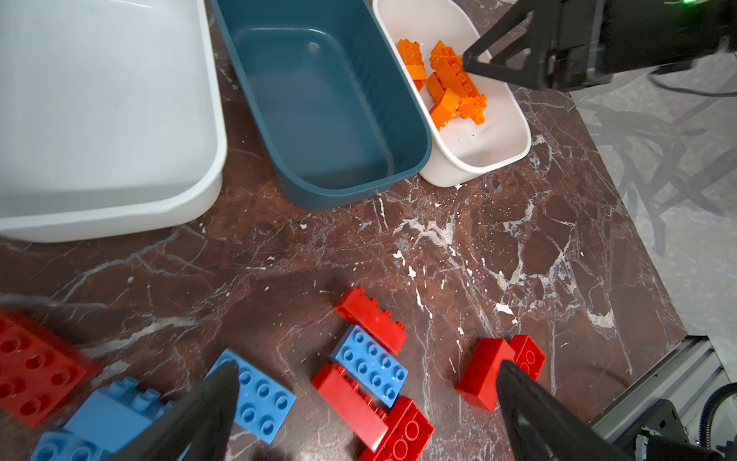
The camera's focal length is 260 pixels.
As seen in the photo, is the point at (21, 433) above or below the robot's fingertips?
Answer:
below
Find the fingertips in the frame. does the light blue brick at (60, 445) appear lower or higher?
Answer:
lower
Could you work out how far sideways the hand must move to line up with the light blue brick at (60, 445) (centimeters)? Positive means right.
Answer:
-17.6
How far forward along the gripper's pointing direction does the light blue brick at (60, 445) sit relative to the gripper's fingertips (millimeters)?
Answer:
21
